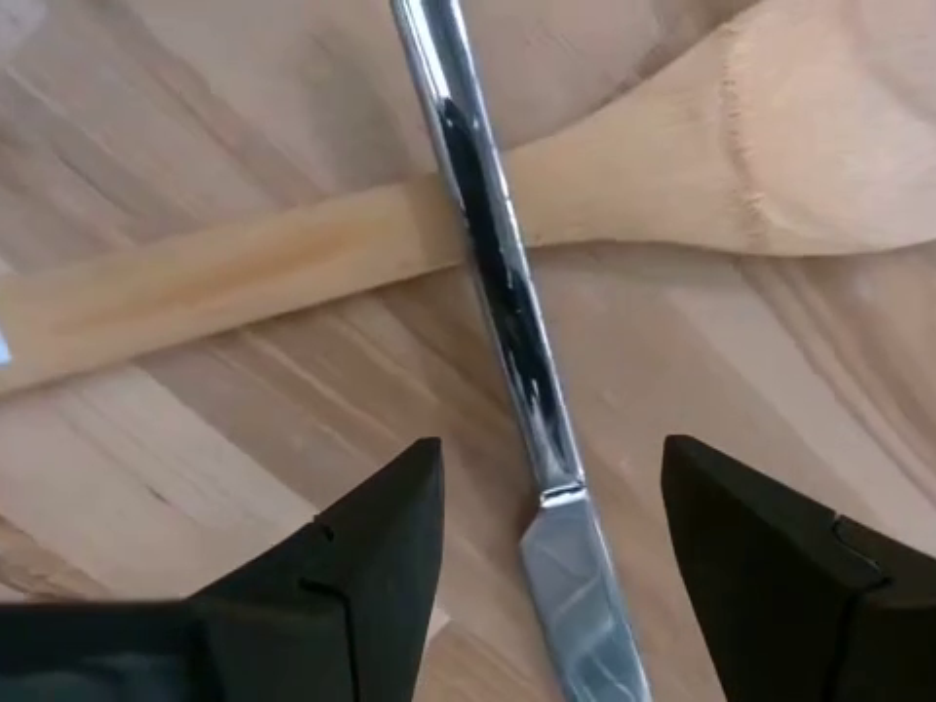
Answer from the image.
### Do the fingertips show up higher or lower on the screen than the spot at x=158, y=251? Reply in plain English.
In the photo, the fingertips appear lower than the spot at x=158, y=251.

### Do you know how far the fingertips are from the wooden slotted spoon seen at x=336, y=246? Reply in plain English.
Straight-line range from the fingertips to the wooden slotted spoon seen at x=336, y=246: 6.0 cm.

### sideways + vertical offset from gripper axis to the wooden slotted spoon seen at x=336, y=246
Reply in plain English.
To center the wooden slotted spoon seen at x=336, y=246 on the tool axis, the gripper moves 4.4 cm left and 3.1 cm up.

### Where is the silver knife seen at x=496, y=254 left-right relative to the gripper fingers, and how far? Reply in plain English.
Measured sideways from the fingers, the position of the silver knife seen at x=496, y=254 is 1.3 cm left.

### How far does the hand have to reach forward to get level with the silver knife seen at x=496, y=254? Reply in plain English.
The approach depth from the fingertips to the silver knife seen at x=496, y=254 is about 2.8 cm.

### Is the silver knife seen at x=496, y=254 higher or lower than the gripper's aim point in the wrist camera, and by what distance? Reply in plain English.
In gripper coordinates, the vertical delta from the gripper's pointing axis to the silver knife seen at x=496, y=254 is 2.9 cm up.

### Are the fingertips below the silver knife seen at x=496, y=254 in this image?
Yes.

